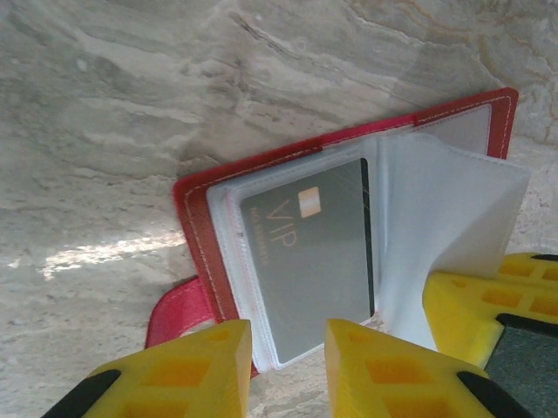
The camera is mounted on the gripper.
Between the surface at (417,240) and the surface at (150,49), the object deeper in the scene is the surface at (417,240).
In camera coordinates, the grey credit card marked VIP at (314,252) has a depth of 14.1cm.
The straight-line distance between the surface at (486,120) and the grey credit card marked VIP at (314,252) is 11.0cm.
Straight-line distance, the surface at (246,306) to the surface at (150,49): 9.8cm.
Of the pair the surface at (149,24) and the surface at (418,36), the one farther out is the surface at (418,36).
